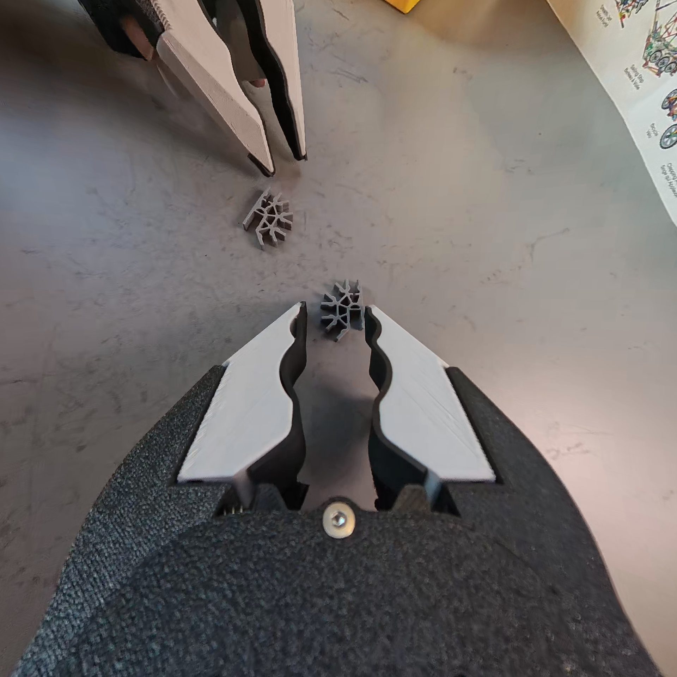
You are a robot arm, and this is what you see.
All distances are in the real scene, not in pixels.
The distance of pixel (348,195) from pixel (553,578) is about 186 millimeters.
The picture puts pixel (348,195) at a depth of 177 millimeters.
The straight-line distance between pixel (491,59) and pixel (336,662) is 345 millimeters.
The depth at pixel (468,488) is 61 millimeters.
From where the picture was taken, pixel (522,388) is about 165 millimeters away.
Of pixel (336,662) and pixel (491,59), nearest the camera position is pixel (336,662).
